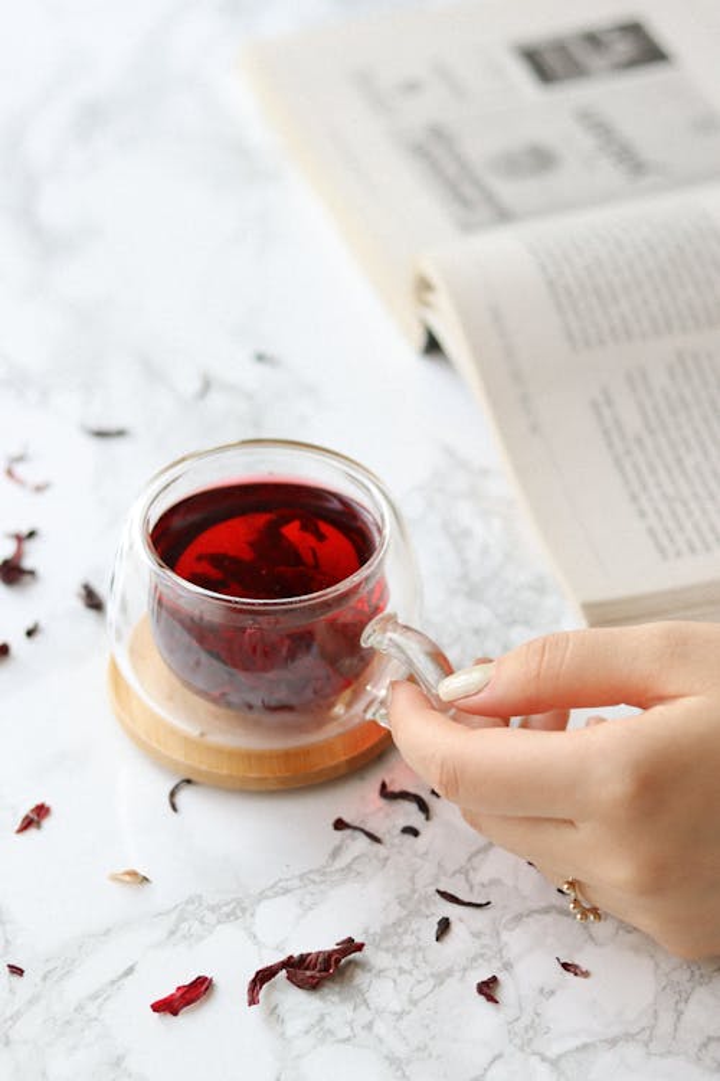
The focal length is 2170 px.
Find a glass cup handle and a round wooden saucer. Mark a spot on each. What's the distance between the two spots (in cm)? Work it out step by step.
Glass cup handle: pixel (409, 659), depth ≈ 61.4 cm
Round wooden saucer: pixel (226, 734), depth ≈ 63.5 cm
Offset in the image plane ≈ 5.8 cm
Depth offset = 63.5 − 61.4 = 2.1 cm
Straight-line distance = √(offset in the image plane² + depth offset²) = √(5.8² + 2.1²) = 6.2 cm
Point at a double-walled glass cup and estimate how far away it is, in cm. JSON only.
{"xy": [271, 633], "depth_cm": 60.7}
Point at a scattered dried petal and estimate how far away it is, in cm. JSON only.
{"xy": [304, 967], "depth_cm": 58.8}
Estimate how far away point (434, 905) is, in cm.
60.7
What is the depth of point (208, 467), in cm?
65.0
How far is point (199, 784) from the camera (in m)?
0.636
